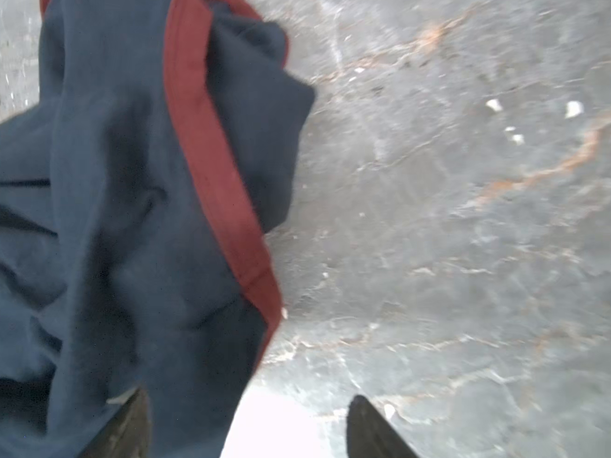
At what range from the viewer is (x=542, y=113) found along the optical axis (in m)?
0.224

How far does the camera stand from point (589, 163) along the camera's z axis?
0.224m

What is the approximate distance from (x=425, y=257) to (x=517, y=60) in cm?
13.3

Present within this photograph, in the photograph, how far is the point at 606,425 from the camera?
8.20 inches

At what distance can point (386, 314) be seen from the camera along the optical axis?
0.198 meters

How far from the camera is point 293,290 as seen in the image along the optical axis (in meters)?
0.192

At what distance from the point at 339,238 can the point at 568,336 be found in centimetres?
14.0

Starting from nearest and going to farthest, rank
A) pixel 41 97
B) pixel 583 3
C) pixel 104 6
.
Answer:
pixel 104 6 < pixel 41 97 < pixel 583 3

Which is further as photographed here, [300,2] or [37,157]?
[300,2]

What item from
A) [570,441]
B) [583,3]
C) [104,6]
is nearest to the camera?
[104,6]

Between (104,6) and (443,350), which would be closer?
(104,6)

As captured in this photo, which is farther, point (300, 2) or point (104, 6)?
point (300, 2)

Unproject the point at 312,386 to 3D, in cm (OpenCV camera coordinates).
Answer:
(0.3, 8.8, 18.8)

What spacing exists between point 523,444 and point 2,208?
33.6 centimetres

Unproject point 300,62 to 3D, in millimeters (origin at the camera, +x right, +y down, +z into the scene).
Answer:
(-5, -102, 208)

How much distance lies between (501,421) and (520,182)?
0.433ft

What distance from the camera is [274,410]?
183 millimetres

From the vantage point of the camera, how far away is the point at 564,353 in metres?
0.210

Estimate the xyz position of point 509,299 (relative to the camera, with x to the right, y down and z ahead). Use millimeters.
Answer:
(117, 40, 209)

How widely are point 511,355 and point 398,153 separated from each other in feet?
0.422

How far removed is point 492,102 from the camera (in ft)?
0.725

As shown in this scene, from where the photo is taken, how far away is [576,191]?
22.1 cm

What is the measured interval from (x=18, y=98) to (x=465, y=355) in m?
0.323
